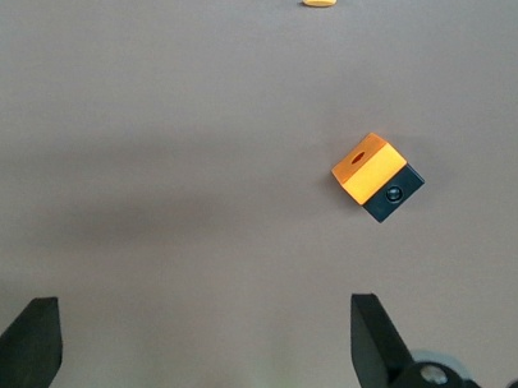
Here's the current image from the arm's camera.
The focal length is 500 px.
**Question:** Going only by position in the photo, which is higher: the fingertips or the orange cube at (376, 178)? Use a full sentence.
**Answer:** In the photo, the orange cube at (376, 178) appears higher than the fingertips.

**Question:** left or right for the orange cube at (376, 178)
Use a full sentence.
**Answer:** The side of the gripper that the orange cube at (376, 178) is on is the right.

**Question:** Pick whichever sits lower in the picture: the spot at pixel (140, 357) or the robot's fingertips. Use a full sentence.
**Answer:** The spot at pixel (140, 357) is lower in the picture.

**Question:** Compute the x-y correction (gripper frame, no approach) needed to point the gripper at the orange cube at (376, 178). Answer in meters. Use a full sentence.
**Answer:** The alignment correction needed for the orange cube at (376, 178) in the tool frame is 0.171 m right and 0.047 m down.

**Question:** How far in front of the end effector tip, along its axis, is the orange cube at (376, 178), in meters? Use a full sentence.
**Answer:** Along the gripper's pointing direction, the orange cube at (376, 178) lies ahead of the fingertips by 0.391 m.

